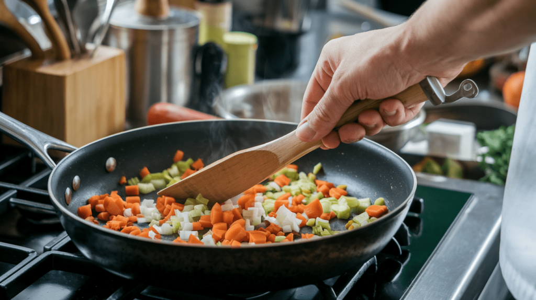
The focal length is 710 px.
The orange fruit located at (513, 89) is at a depth of 986 millimetres.
Between the green herb bunch and the wooden spatula, the nearer to the camera turns out to be the wooden spatula.
The real-world length of the stainless steel bowl located at (290, 108) comes to approximately 237 millimetres.
The stainless steel bowl located at (290, 108) is at a depth of 868 millimetres.
